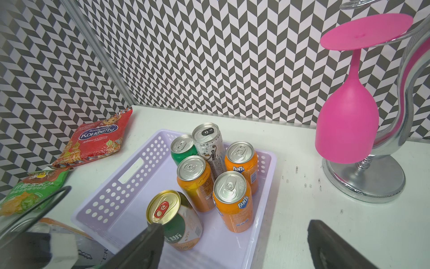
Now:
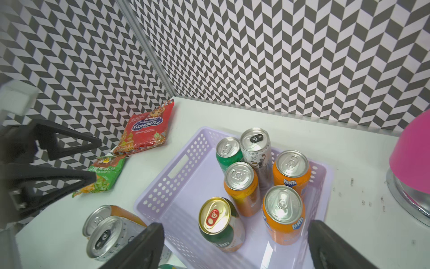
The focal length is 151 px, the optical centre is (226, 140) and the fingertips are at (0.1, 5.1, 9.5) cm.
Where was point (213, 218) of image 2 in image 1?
[162, 210]
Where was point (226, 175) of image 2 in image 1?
[179, 169]
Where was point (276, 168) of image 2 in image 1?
[226, 157]
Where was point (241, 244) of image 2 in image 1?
[198, 239]
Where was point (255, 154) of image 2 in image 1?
[206, 145]
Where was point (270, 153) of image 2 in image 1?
[224, 147]
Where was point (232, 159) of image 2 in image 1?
[186, 155]
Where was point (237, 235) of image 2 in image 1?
[189, 226]
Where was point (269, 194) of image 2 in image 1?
[219, 180]
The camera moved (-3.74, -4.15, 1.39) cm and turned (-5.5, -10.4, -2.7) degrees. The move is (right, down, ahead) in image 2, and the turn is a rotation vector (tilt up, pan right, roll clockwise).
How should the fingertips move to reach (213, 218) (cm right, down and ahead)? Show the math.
In image 1: (162, 210)
Lens distortion: small
With the camera's turn undone = (162, 210) rotated by (5.5, 10.4, 2.7) degrees = (191, 188)
Parallax in y = 188 - 218 = -30 px
Pixels from centre = 188 - 140 = 48 px
Depth = (focal length × move down - pixels from centre × move ahead) / parallax = (151 × (-4.15) - 48 × 1.39) / (-30) = (-626.65 - 66.72) / (-30) = -693.37 / (-30) = 23.1 cm
Right of the camera ≈ -2.0 cm
Down from the camera ≈ 11.1 cm
From the fingertips = (right, down, depth) - fingertips = (-2.0, 11.1, 23.1) - (0.1, 5.1, 9.5) = (-2.1, 6.0, 13.6) cm
Between the fingers? no
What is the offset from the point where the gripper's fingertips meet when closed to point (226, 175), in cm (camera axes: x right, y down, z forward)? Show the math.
In image 1: (179, 169)
Lens distortion: small
With the camera's turn undone = (179, 169) rotated by (5.5, 10.4, 2.7) degrees = (207, 152)
Parallax in y = 152 - 175 = -23 px
Pixels from centre = 152 - 140 = 12 px
Depth = (focal length × move down - pixels from centre × move ahead) / parallax = (151 × (-4.15) - 12 × 1.39) / (-23) = (-626.65 - 16.68) / (-23) = -643.33 / (-23) = 28.0 cm
Right of the camera ≈ 0.0 cm
Down from the camera ≈ 6.1 cm
From the fingertips = (right, down, depth) - fingertips = (0.0, 6.1, 28.0) - (0.1, 5.1, 9.5) = (-0.1, 1.0, 18.5) cm
Between the fingers? no
